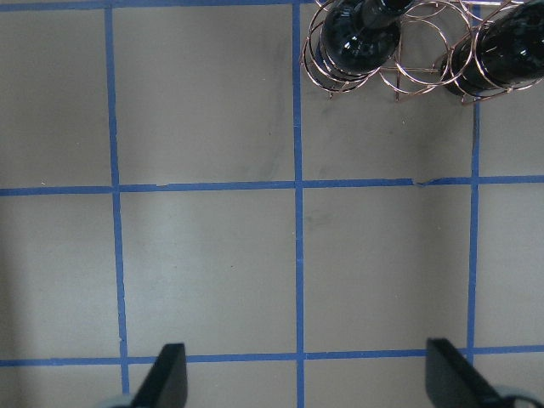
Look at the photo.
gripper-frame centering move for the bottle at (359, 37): right: 6 centimeters; up: 18 centimeters
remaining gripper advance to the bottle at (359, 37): 19 centimeters
